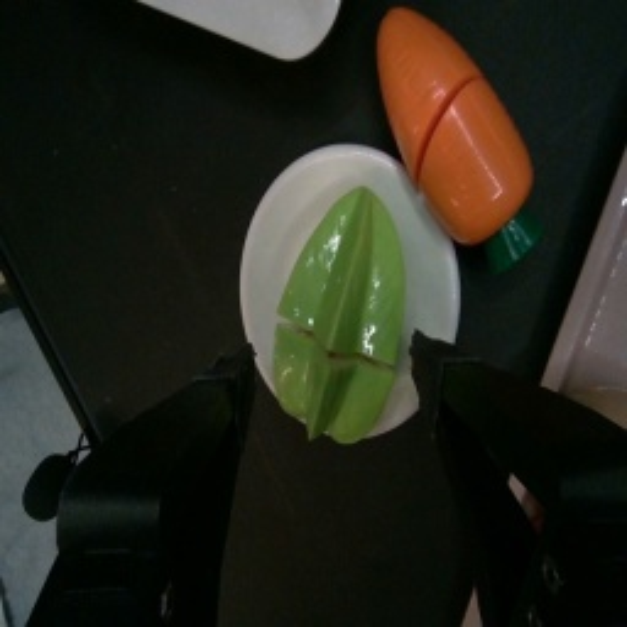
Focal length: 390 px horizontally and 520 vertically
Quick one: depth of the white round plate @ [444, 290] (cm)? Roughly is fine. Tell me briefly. Approximately 16 centimetres.
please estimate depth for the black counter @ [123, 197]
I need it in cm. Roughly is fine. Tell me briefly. 22 centimetres or so.
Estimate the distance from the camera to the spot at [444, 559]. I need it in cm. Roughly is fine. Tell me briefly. I'd say 20 centimetres.
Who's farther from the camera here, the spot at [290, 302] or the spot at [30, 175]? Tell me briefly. The spot at [30, 175], it's more distant.
